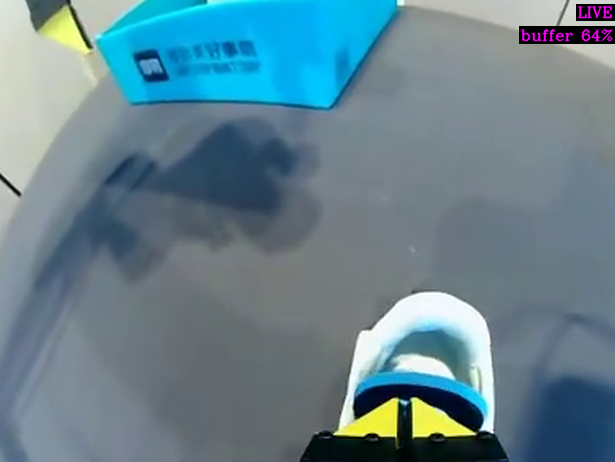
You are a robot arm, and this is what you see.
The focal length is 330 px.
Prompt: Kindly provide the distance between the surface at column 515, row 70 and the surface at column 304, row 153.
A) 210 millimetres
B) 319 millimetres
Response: B

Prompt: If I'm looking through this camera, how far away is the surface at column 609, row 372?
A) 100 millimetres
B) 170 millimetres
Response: B

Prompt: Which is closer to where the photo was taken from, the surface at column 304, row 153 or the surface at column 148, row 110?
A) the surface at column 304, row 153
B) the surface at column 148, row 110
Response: A

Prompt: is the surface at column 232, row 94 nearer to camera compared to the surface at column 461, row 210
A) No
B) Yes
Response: A

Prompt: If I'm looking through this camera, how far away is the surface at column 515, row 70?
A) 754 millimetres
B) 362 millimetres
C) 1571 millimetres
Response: B

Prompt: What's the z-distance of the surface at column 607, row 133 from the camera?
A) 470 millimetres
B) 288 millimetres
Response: B

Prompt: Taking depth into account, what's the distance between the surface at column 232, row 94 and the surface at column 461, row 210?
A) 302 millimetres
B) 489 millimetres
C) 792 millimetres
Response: A

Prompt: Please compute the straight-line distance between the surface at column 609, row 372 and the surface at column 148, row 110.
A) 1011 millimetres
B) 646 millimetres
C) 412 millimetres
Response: B

